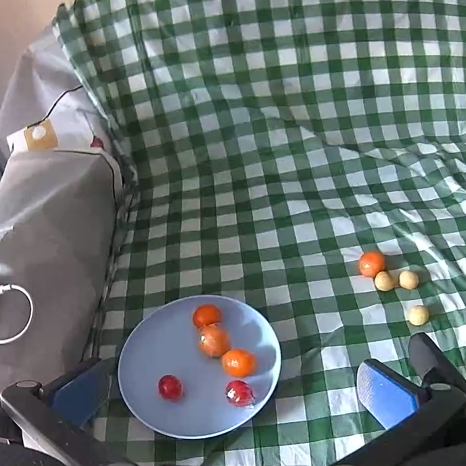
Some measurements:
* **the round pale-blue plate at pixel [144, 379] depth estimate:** 438 millimeters
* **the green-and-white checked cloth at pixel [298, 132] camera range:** 665 millimeters
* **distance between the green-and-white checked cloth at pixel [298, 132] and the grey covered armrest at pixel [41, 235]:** 473 millimeters
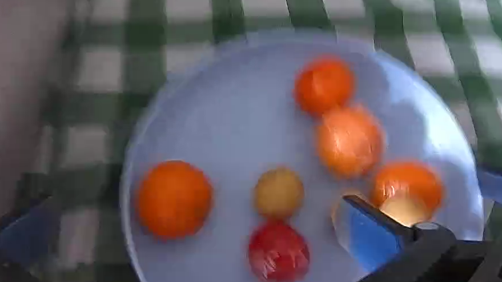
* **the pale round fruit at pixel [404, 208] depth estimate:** 190 millimeters
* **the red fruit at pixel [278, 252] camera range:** 184 millimeters
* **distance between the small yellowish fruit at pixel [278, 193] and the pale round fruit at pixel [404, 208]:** 66 millimeters
